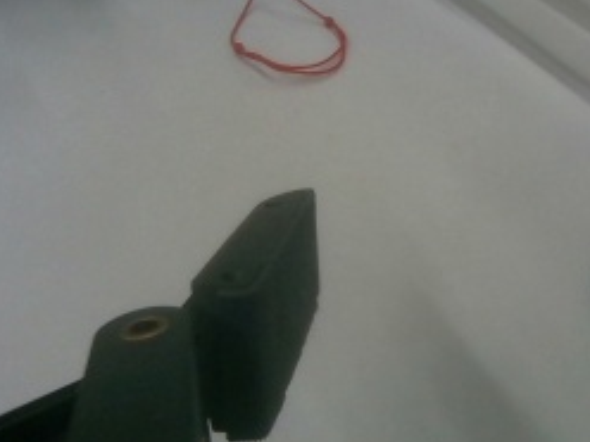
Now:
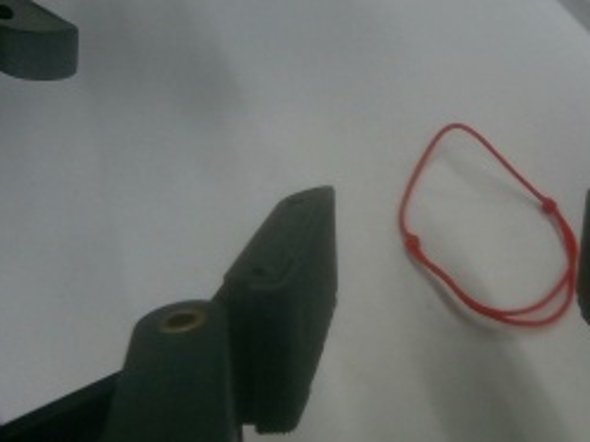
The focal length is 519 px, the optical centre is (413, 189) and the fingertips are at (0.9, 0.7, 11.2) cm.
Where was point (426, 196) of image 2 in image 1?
[250, 28]
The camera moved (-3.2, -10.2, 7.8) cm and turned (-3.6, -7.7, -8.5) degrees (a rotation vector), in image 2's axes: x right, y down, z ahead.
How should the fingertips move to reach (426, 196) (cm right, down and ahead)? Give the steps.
Match in image 1: (250, 28)
Lens distortion: small
With the camera's turn undone = (250, 28) rotated by (3.6, 7.7, 8.5) degrees = (348, -20)
Shift in y = -20 − 196 = -216 px
Pixels from centre = -20 − 189 = -209 px
Depth = (focal length × move down − pixels from centre × move ahead) / shift = (519 × (-10.2) − (-209) × 7.8) / (-216) = (-5293.8 − (-1630.2)) / (-216) = -3663.6 / (-216) = 17.0 cm
Right of the camera = (x − centre x) × depth / focal length = (426 − 413) × 17.0 / 519 = 0.4 cm
Down from the camera = (y − centre y) × depth / focal length = (196 − 189) × 17.0 / 519 = 0.2 cm
Offset = (right, down, depth) − fingertips = (0.4, 0.2, 17.0) − (0.9, 0.7, 11.2) = (-0.5, -0.5, 5.8) cm
Is that point where the fingertips would close? no
